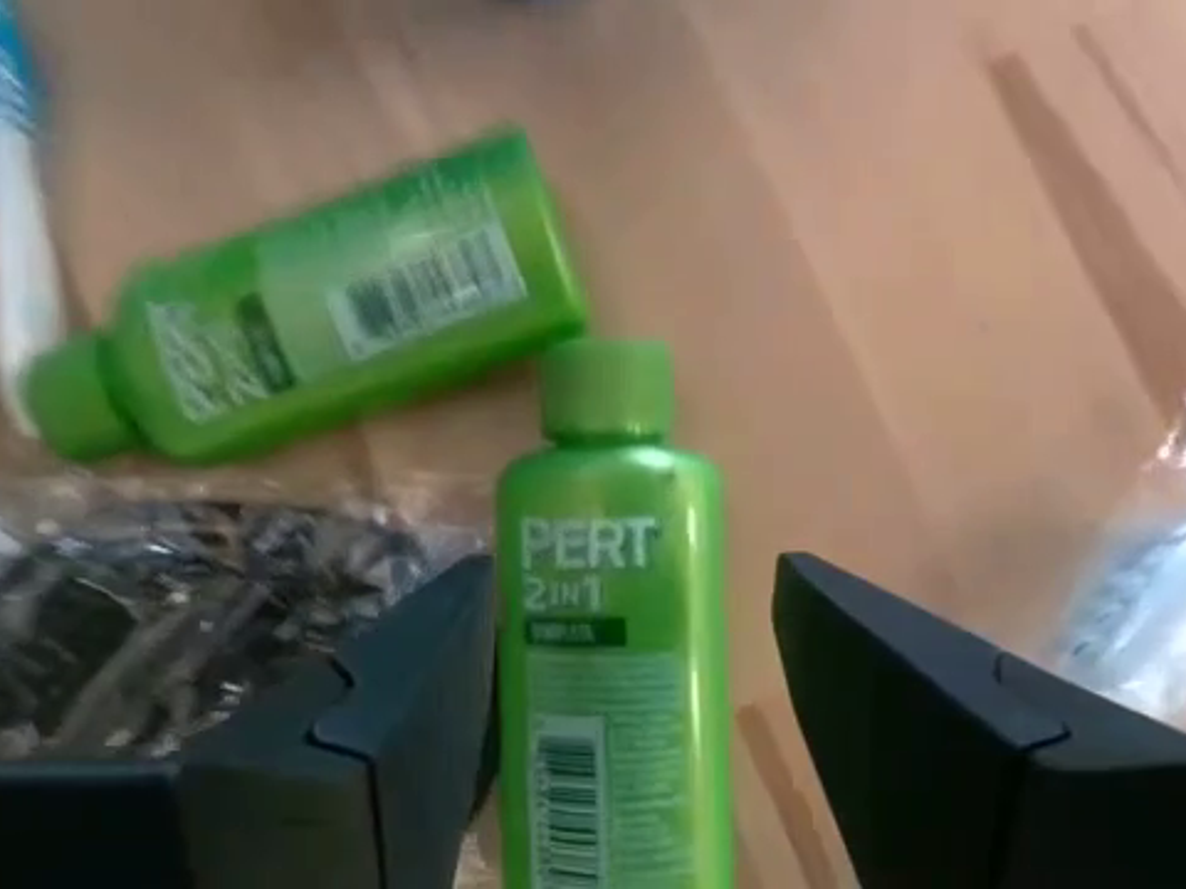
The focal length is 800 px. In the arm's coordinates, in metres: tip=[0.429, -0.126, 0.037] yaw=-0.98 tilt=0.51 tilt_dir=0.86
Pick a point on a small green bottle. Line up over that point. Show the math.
Small green bottle: at (606, 667)
Where the gripper would land: (647, 580)
Gap right in the picture ≈ -0.006 m
Gap up in the picture ≈ -0.012 m
Picture right, in the arm's axes = (cos(yaw), sin(yaw)) = (cos(-0.98), sin(-0.98)) = (0.557, -0.830)
Picture up, in the arm's axes = (-sin(yaw), cos(yaw)) = (0.830, 0.557)
Move = gap right × picture right + gap up × picture up = -0.006 × (0.557, -0.830) + (-0.012) × (0.830, 0.557) = (-0.013, -0.002) m
New position = tip + move = (0.429, -0.126) + (-0.013, -0.002) = (0.416, -0.128) m
Distance to move = √((-0.013)² + (-0.002)²) = 0.013 m
Lined up already (within 0.02 m)? 0.013 < 0.02, so yes
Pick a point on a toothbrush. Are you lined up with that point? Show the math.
Toothbrush: at (1, 149)
Where the gripper would land: (647, 580)
Gap right in the picture ≈ -0.129 m
Gap up in the picture ≈ 0.082 m
Picture right, in the arm's axes = (cos(yaw), sin(yaw)) = (cos(-0.98), sin(-0.98)) = (0.557, -0.830)
Picture up, in the arm's axes = (-sin(yaw), cos(yaw)) = (0.830, 0.557)
Move = gap right × picture right + gap up × picture up = -0.129 × (0.557, -0.830) + 0.082 × (0.830, 0.557) = (-0.004, 0.153) m
New position = tip + move = (0.429, -0.126) + (-0.004, 0.153) = (0.425, 0.027) m
Distance to move = √((-0.004)² + 0.153²) = 0.153 m
Lined up (within 0.02 m)? 0.153 ≥ 0.02, so no
